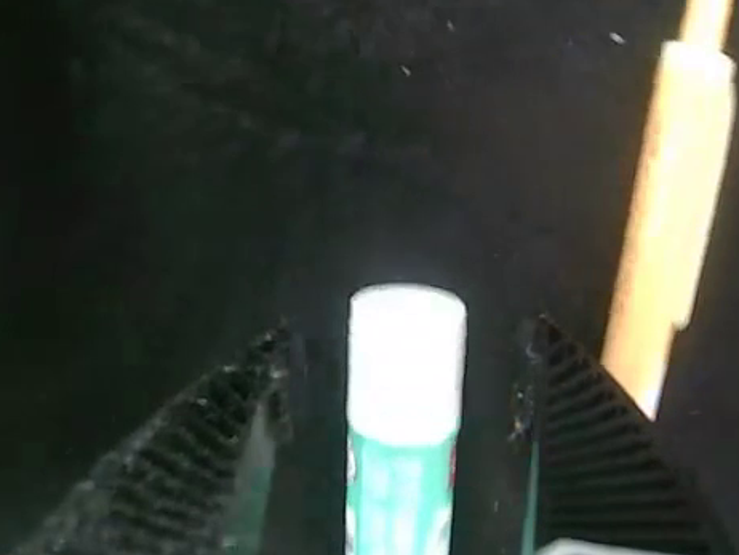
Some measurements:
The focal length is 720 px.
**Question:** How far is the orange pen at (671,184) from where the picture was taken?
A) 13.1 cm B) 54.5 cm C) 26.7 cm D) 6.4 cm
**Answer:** A) 13.1 cm

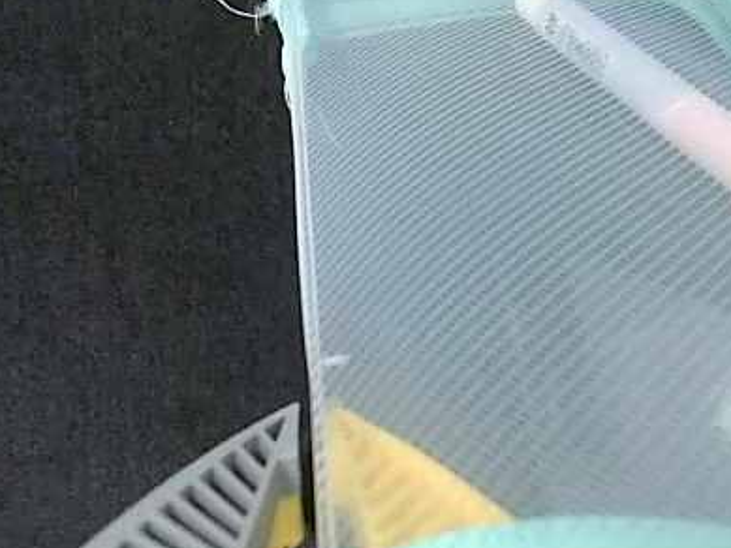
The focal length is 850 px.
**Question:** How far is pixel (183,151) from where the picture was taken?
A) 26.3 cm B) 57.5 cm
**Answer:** A) 26.3 cm

